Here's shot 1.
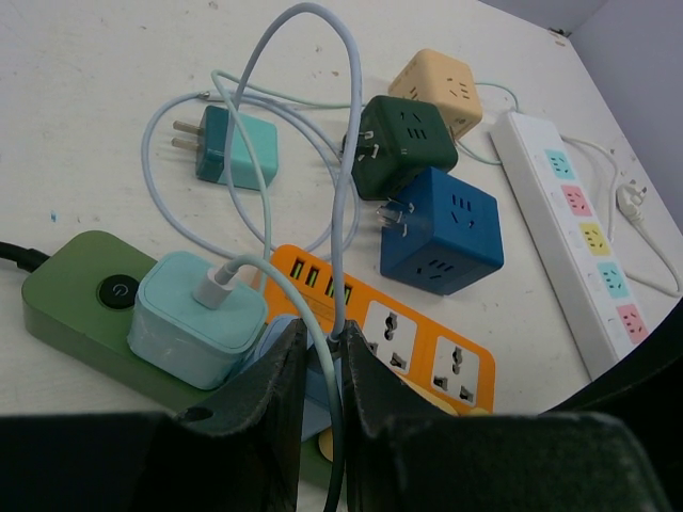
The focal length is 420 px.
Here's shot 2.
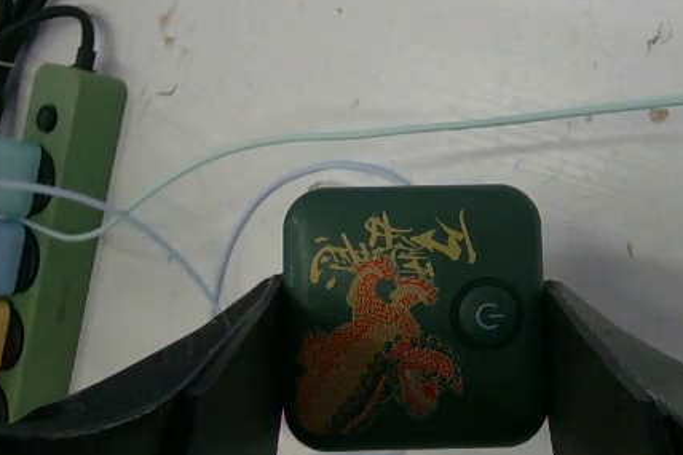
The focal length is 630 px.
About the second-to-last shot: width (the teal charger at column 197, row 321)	45 mm
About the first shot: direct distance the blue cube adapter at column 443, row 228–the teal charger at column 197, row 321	158 mm
